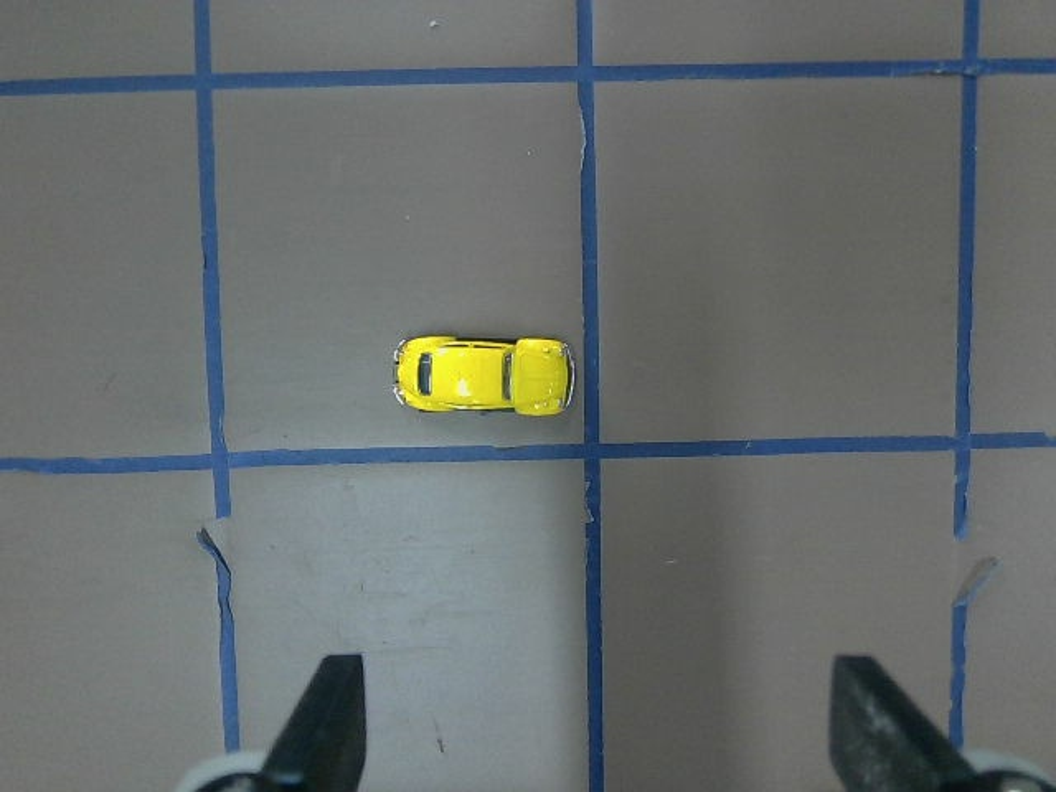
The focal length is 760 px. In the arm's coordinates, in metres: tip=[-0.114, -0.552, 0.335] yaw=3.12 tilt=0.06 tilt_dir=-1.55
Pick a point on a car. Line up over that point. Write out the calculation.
Car: pixel (482, 375)
Where the gripper would land: (553, 461)
Error right in the picture ≈ -0.044 m
Error up in the picture ≈ 0.057 m
Picture right, in the arm's axes = (cos(yaw), sin(yaw)) = (cos(3.12), sin(3.12)) = (-1.000, 0.022)
Picture up, in the arm's axes = (-sin(yaw), cos(yaw)) = (-0.022, -1.000)
Move = error right × picture right + error up × picture up = -0.044 × (-1.000, 0.022) + 0.057 × (-0.022, -1.000) = (0.043, -0.058) m
Goal = tip + move = (-0.114, -0.552) + (0.043, -0.058) = (-0.071, -0.610) m
Length of the move = √(0.043² + (-0.058)²) = 0.072 m
Already lined up (within 0.02 m)? 0.072 ≥ 0.02, so no
